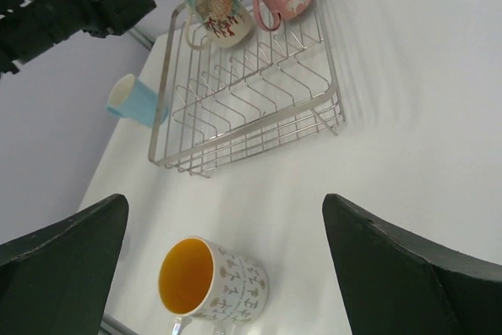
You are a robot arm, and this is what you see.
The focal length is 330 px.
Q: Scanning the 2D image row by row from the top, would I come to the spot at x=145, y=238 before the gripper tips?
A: no
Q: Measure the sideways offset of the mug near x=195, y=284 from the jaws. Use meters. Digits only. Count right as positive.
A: -0.043
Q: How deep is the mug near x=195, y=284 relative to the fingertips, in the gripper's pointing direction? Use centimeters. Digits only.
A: 6.4
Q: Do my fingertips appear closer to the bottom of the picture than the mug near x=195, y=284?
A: no
